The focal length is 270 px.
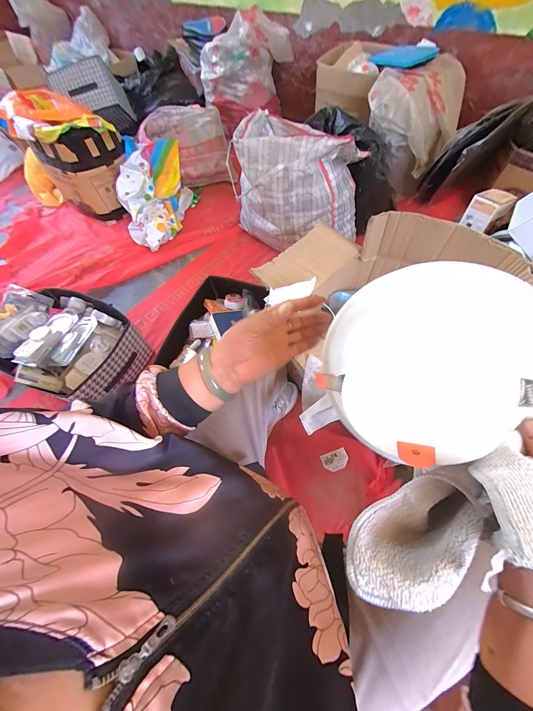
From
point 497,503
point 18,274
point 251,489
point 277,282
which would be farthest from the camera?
point 18,274

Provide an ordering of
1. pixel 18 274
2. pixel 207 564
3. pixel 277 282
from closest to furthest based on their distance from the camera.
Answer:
pixel 207 564, pixel 277 282, pixel 18 274

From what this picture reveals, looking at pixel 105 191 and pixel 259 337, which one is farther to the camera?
pixel 105 191

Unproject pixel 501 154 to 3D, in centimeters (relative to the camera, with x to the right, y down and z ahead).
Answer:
(108.4, -92.4, 123.2)

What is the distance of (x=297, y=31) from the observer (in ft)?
4.819

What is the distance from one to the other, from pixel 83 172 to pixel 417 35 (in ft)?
5.713

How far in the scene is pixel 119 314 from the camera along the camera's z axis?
97.1 cm

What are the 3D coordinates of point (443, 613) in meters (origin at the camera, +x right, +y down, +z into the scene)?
(0.193, 0.282, 0.291)

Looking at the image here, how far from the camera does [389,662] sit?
29.4cm

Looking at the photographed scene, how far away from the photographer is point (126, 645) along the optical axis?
141 mm

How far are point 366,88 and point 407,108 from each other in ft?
1.011

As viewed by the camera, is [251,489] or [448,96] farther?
[448,96]

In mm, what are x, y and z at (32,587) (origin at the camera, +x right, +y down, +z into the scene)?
(-118, 117, 138)

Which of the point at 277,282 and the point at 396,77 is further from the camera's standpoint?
the point at 396,77

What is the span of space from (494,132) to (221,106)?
1.437m

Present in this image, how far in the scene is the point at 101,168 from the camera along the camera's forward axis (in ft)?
4.463

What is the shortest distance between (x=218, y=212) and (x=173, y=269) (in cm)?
38.5

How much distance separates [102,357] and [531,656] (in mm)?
979

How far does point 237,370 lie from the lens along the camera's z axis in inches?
12.86

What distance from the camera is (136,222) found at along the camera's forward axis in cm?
147.0

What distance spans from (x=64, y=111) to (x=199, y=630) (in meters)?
2.086

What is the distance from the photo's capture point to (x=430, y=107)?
1.174m

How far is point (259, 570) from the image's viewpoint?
0.227 meters
